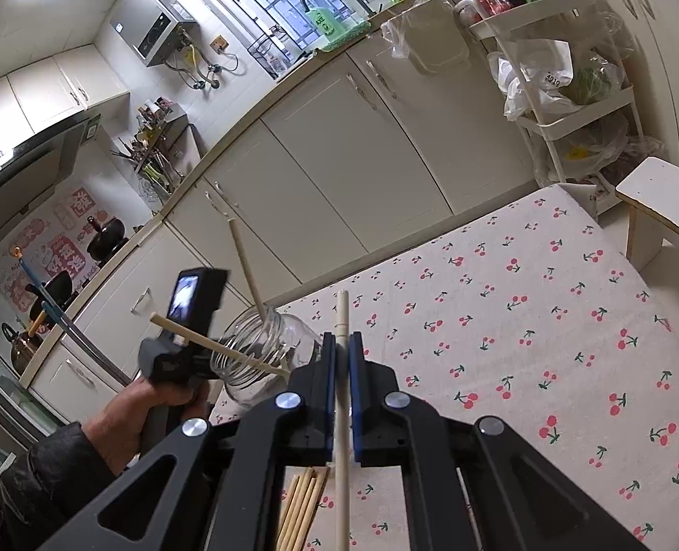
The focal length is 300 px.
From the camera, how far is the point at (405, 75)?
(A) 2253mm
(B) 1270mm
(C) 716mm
(C) 716mm

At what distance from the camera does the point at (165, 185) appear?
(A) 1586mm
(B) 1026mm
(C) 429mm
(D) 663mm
(A) 1586mm

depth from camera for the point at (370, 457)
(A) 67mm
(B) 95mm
(A) 67mm

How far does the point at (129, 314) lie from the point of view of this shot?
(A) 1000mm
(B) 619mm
(A) 1000mm

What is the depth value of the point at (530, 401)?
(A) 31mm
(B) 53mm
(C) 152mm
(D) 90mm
(C) 152mm

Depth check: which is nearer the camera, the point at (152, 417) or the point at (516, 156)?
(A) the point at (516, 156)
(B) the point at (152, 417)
(B) the point at (152, 417)

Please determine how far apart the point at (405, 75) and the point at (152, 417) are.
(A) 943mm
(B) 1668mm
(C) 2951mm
(A) 943mm

